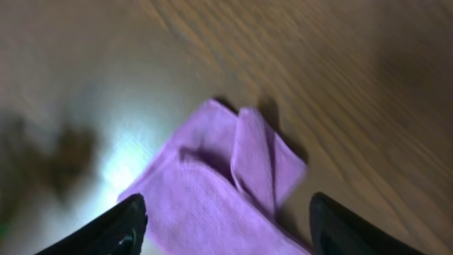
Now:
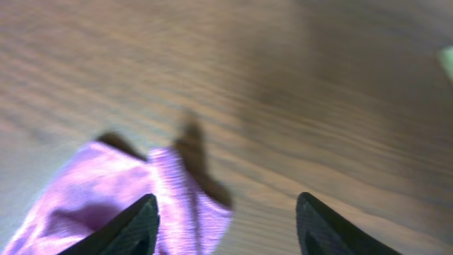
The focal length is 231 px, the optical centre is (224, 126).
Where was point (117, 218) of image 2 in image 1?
on the gripper
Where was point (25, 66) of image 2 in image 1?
[243, 27]
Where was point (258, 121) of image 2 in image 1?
[391, 137]
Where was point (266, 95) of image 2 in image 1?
[406, 120]
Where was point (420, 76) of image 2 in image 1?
out of view
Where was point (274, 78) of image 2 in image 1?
[418, 111]
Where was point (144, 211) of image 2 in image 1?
on the gripper
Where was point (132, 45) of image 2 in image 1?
[324, 42]
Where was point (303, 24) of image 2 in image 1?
out of view
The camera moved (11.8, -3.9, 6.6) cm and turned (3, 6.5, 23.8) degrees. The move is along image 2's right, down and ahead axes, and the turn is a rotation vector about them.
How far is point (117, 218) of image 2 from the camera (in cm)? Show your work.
Same point in image 1: it moves with the camera, so can't triangulate
Estimated depth: about 7.1 cm
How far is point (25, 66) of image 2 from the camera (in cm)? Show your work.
Same point in image 1: (243, 27)
Lens distortion: small
With the camera's turn undone = (243, 27) rotated by (-3, -6.5, -23.8) degrees = (179, 46)
Disparity in x = 179 - 25 = 154 px
Pixels from centre = 179 - 224 = -45 px
Depth = (focal length * move right - pixels from centre * move ahead) / disparity = (231 * 11.8 - (-45) * 6.6) / 154 = (2725.8 - (-297)) / 154 = 3022.8 / 154 = 19.6 cm
